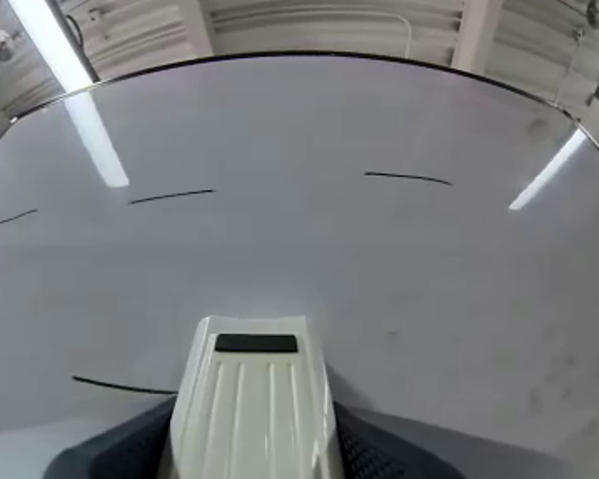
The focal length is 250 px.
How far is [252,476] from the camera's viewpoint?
54mm

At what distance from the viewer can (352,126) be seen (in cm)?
23.9

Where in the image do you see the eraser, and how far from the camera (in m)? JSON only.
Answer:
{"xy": [247, 474], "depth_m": 0.054}

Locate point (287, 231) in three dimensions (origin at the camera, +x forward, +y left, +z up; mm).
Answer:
(161, 7, 5)

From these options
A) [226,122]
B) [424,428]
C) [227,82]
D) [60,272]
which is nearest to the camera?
[424,428]

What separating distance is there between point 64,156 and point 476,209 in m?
0.417

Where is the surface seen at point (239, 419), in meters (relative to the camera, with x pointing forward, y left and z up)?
(0.067, 0.017, -0.057)

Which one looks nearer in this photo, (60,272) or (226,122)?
(60,272)

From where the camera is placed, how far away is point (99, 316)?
11.6cm

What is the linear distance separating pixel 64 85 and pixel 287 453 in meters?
1.644

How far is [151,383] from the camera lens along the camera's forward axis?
0.328ft

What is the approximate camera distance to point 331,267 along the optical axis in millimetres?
147

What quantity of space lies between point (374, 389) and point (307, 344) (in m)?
0.047

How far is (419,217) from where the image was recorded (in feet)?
0.576

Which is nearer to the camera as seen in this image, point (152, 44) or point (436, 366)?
point (436, 366)

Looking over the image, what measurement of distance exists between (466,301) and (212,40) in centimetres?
165.0

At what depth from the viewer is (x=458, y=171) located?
0.212 meters

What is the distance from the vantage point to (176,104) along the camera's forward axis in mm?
264
